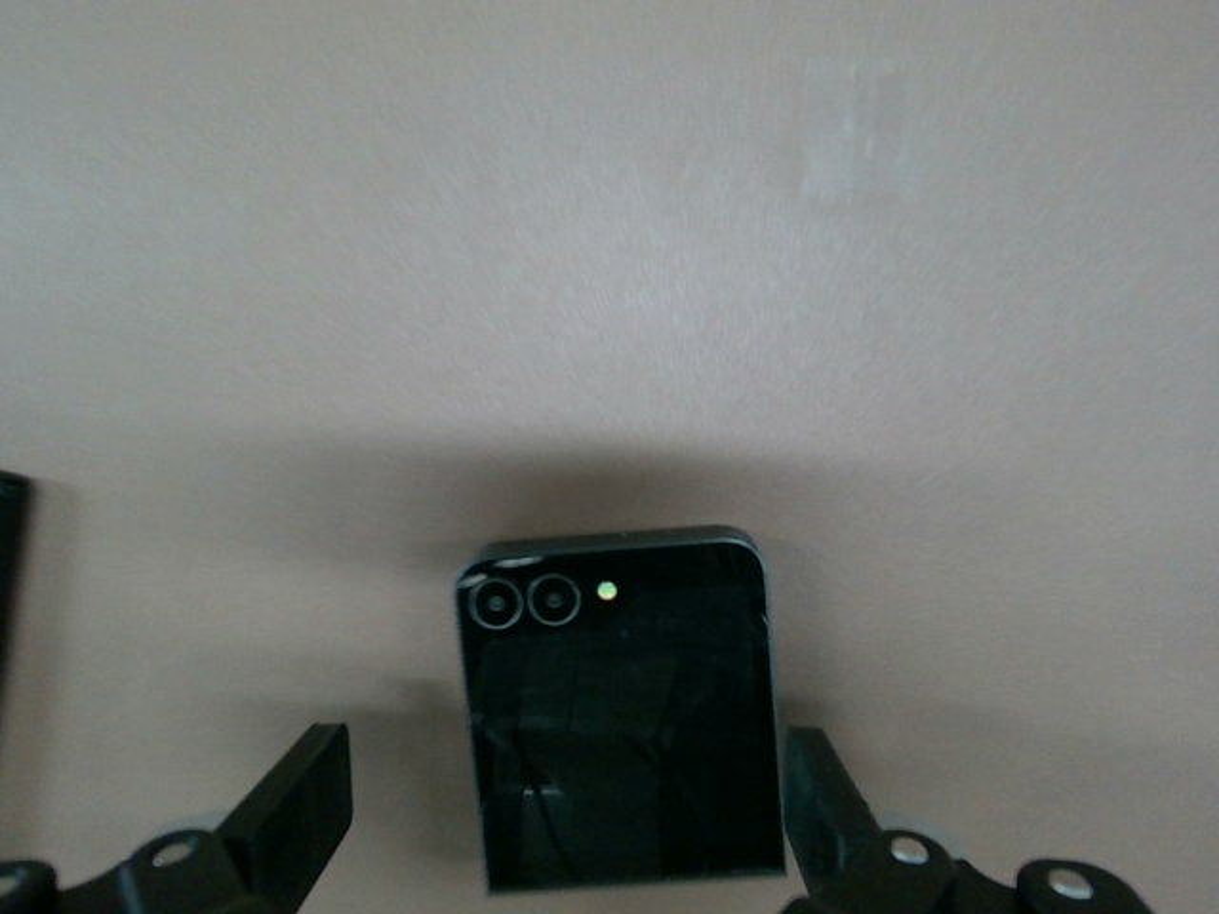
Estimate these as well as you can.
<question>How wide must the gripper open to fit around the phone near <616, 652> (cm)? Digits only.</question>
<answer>6.7</answer>
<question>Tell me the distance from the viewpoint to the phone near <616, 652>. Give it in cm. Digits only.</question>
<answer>16.0</answer>
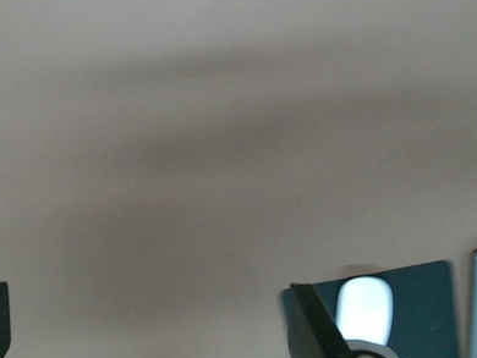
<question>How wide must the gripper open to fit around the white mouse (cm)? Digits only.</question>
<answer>6.6</answer>
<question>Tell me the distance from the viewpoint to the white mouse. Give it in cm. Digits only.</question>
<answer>55.5</answer>
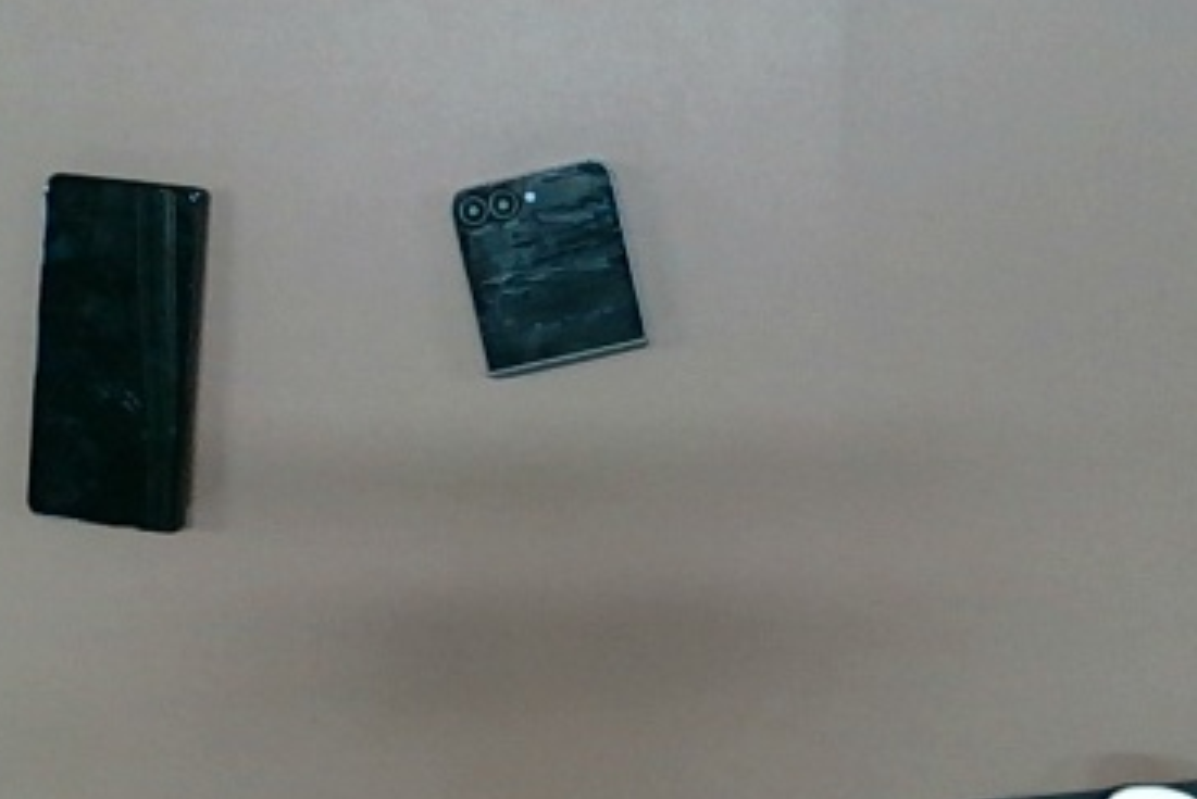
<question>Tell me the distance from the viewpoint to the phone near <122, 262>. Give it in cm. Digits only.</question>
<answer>55.5</answer>
